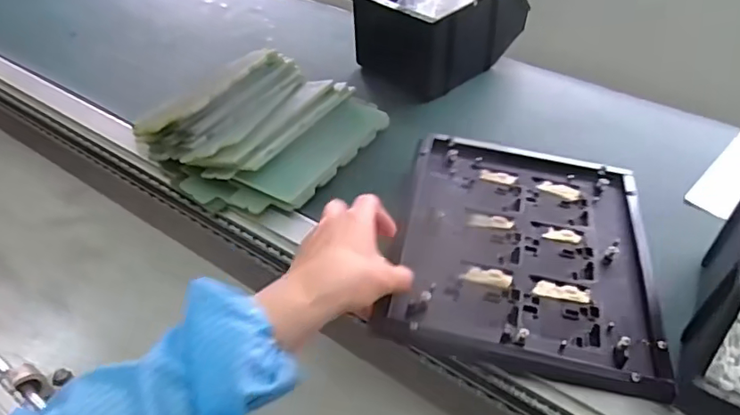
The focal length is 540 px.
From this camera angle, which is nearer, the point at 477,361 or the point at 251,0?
the point at 477,361

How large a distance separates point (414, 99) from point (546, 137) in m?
0.177

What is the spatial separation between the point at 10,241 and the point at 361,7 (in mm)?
551

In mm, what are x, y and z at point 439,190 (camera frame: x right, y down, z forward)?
(71, -18, 557)

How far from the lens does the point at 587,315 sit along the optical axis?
0.461 m

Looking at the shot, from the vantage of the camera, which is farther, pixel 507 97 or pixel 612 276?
pixel 507 97

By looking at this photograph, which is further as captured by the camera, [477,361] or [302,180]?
[302,180]

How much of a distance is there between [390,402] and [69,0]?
0.961 m

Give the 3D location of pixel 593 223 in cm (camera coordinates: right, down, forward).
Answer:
(22.4, 1.6, 54.6)

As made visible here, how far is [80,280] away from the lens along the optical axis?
26.13 inches

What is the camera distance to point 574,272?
1.630ft

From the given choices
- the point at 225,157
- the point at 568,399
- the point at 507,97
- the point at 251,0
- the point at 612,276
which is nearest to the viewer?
the point at 568,399

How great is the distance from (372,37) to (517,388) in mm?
503

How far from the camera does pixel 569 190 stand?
57.9 cm

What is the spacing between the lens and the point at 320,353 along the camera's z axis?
0.522 meters

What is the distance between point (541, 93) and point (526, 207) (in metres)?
0.251

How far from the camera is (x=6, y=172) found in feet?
2.609

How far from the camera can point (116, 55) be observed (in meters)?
0.885

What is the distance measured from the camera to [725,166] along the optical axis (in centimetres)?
61.0

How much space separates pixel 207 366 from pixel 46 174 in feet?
2.124

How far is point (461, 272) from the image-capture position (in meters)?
0.480

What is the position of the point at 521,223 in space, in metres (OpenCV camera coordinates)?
(0.148, 0.015, 0.533)

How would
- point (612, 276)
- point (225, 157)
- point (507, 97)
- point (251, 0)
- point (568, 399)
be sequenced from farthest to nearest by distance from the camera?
point (251, 0) → point (507, 97) → point (225, 157) → point (612, 276) → point (568, 399)
